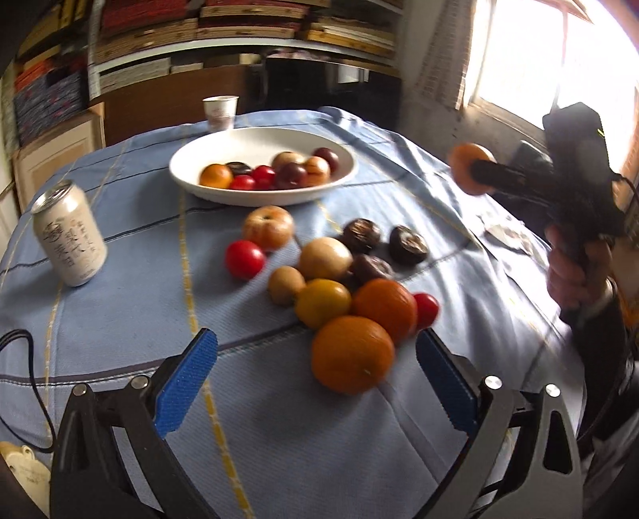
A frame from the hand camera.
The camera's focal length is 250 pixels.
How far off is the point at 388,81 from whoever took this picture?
The camera is 1.243 meters from the point at 388,81.

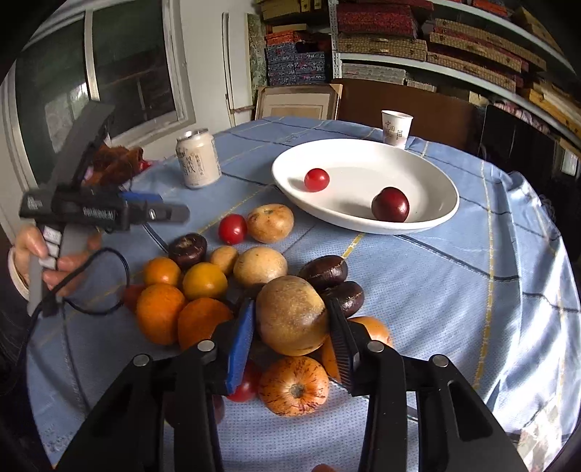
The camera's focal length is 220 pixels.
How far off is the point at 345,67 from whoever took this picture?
The camera is 1.028 meters from the point at 345,67.

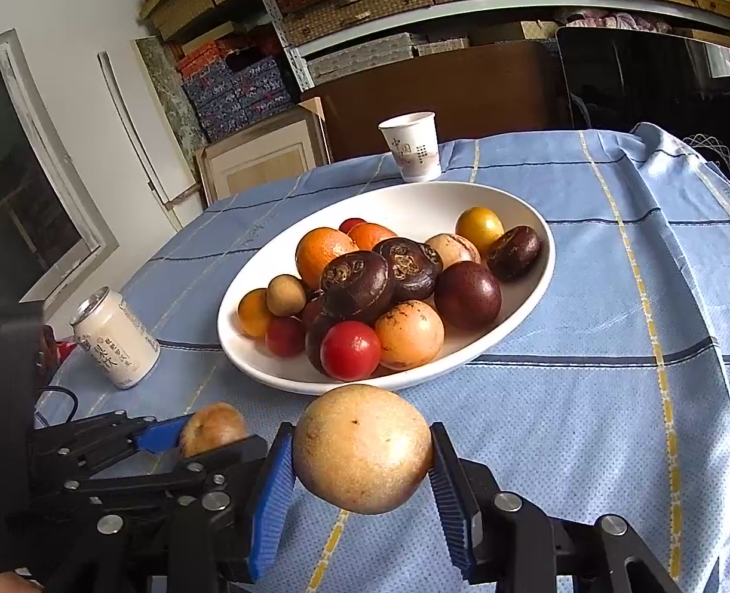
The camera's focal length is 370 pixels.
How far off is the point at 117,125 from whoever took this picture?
The camera is 1.167 meters from the point at 117,125.

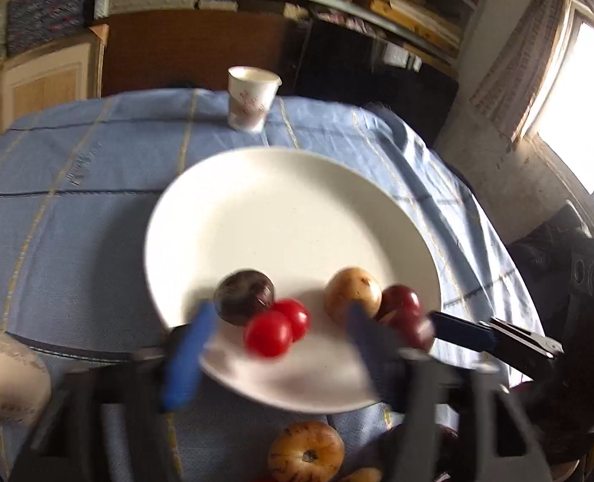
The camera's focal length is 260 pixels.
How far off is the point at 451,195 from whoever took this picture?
The camera is 0.410 meters from the point at 451,195.

